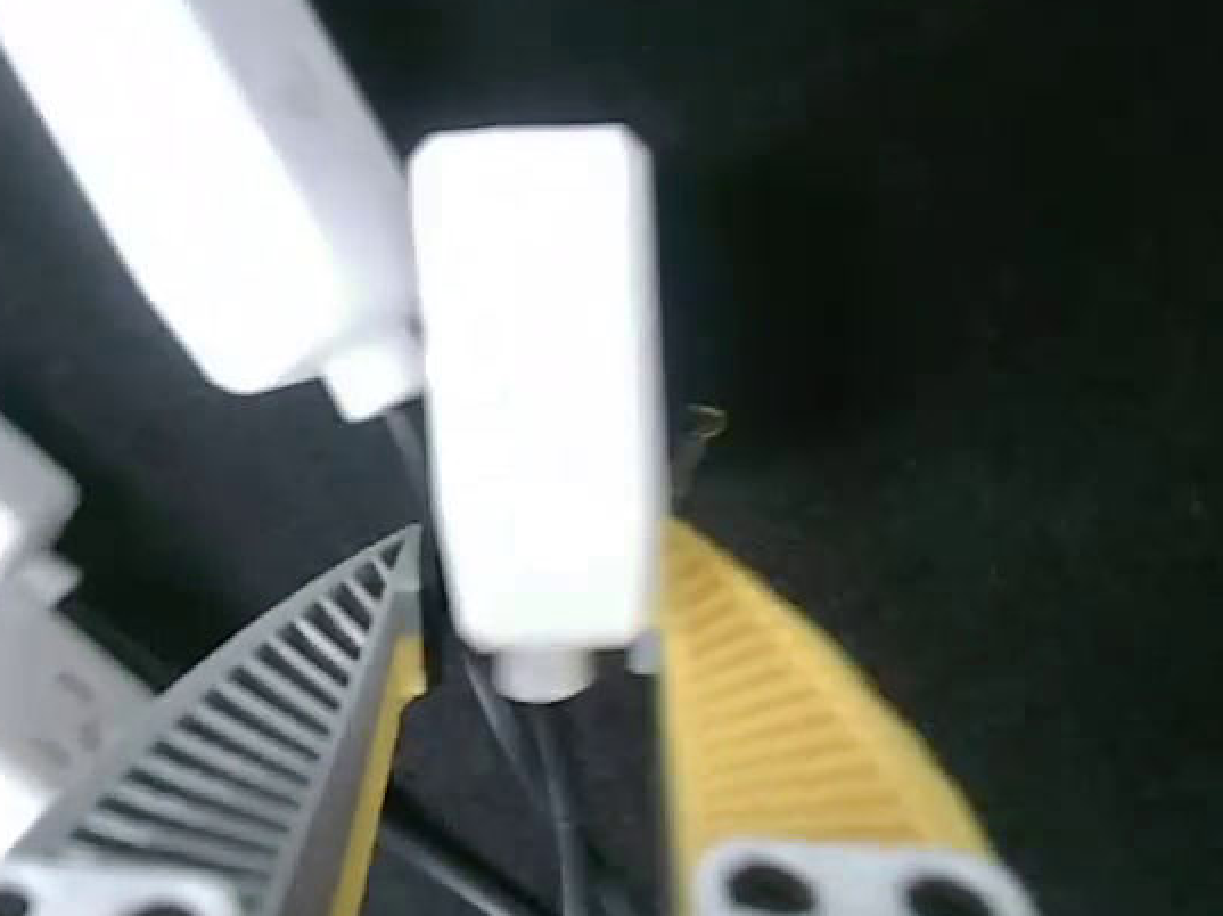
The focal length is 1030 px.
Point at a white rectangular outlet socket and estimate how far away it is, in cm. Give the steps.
Pixel: (531, 217)
Edges: (528, 129), (555, 645)
Size in the image = √((555 - 528)² + (645 - 129)²) = 517 px
Real size ≈ 5.2 cm
Distance from the camera = focal length × real size / size in the image = 1030 × 5.2 / 517 = 10.4 cm
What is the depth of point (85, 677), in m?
0.140
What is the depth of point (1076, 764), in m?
0.138
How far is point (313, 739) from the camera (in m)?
0.093
